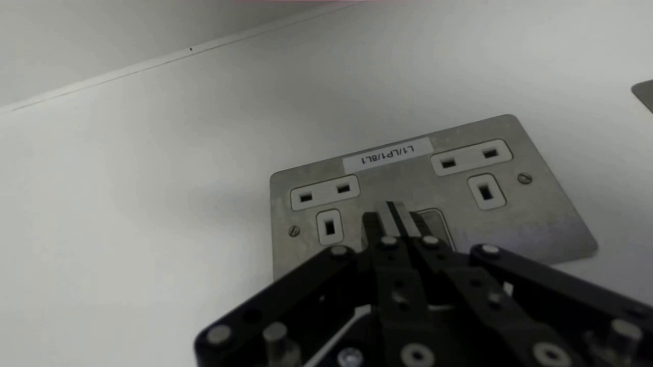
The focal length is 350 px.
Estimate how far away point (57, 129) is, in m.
0.305
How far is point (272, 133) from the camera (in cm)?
23.6
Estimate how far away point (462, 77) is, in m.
0.222
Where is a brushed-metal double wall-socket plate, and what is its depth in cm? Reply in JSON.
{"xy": [536, 226], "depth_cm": 15.9}
